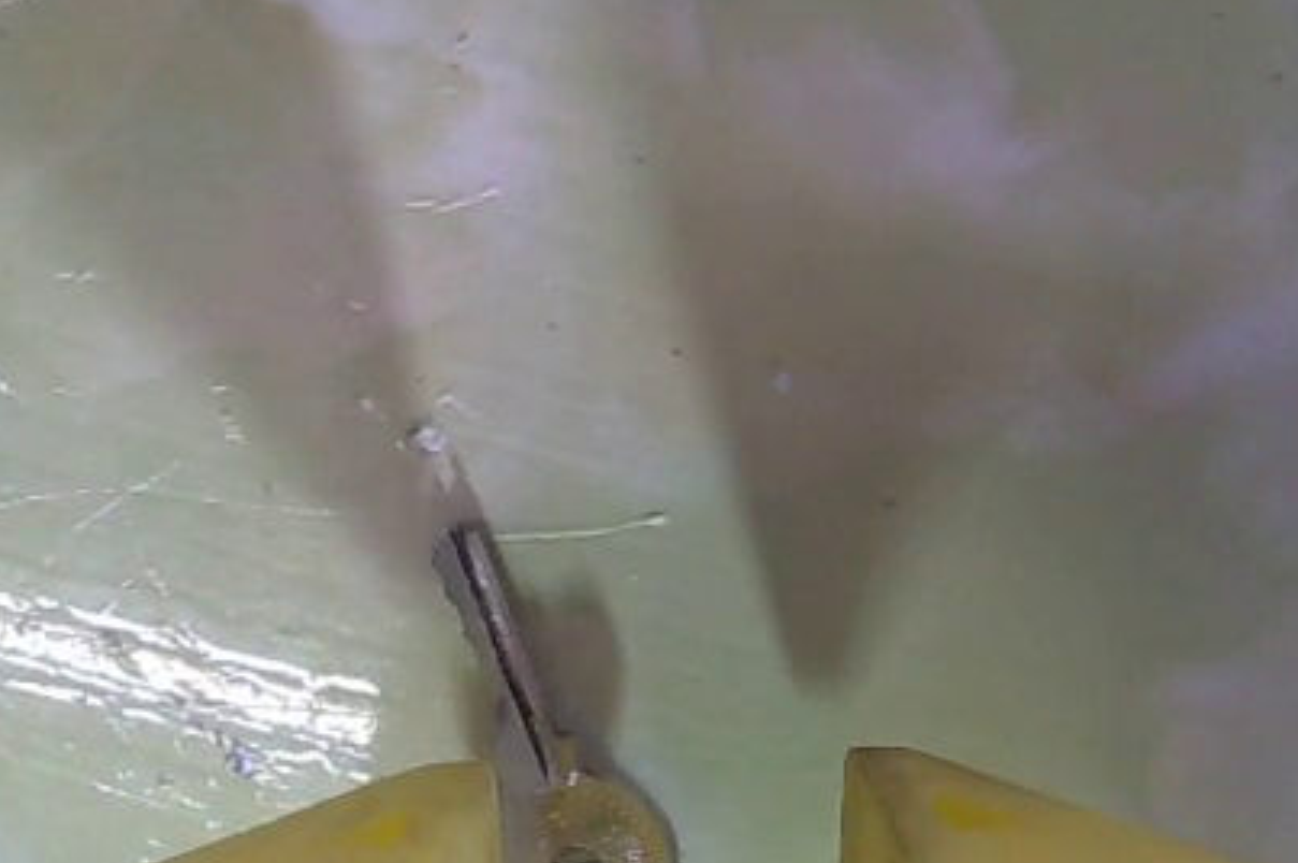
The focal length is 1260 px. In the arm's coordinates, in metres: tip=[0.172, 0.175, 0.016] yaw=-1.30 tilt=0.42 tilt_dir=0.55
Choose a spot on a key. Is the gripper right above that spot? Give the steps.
Key: at (568, 819)
Spot straight below the gripper: (680, 779)
Gap right in the image: about -0.009 m
Gap up in the image: about -0.004 m
Image right, in the arm's axes = (cos(yaw), sin(yaw)) = (cos(-1.30), sin(-1.30)) = (0.267, -0.964)
Image up, in the arm's axes = (-sin(yaw), cos(yaw)) = (0.964, 0.267)
Move = gap right * image right + gap up * image up = -0.009 * (0.267, -0.964) + (-0.004) * (0.964, 0.267) = (-0.006, 0.008) m
Target = tip + move = (0.172, 0.175) + (-0.006, 0.008) = (0.166, 0.183) m
Distance to move = sqrt((-0.006)^2 + 0.008^2) = 0.010 m
Lined up (within 0.02 m)? 0.010 < 0.02, so yes
